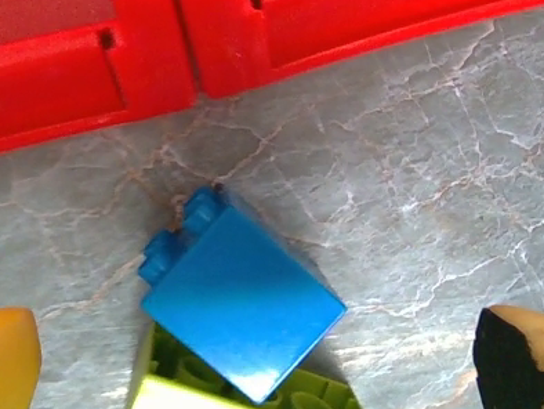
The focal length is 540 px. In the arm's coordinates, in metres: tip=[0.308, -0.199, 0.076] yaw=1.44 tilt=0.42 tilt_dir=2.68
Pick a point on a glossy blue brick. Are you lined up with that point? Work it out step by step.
Glossy blue brick: at (242, 300)
Where the gripper would land: (231, 280)
Offset right in the image ≈ 0.003 m
Offset up in the image ≈ -0.005 m
Image right, in the arm's axes = (cos(yaw), sin(yaw)) = (cos(1.44), sin(1.44)) = (0.130, 0.991)
Image up, in the arm's axes = (-sin(yaw), cos(yaw)) = (-0.991, 0.130)
Move = offset right × image right + offset up × image up = 0.003 × (0.130, 0.991) + (-0.005) × (-0.991, 0.130) = (0.005, 0.002) m
New position = tip + move = (0.308, -0.199) + (0.005, 0.002) = (0.313, -0.197) m
Length of the move = √(0.005² + 0.002²) = 0.005 m
Lined up (within 0.02 m)? 0.005 < 0.02, so yes
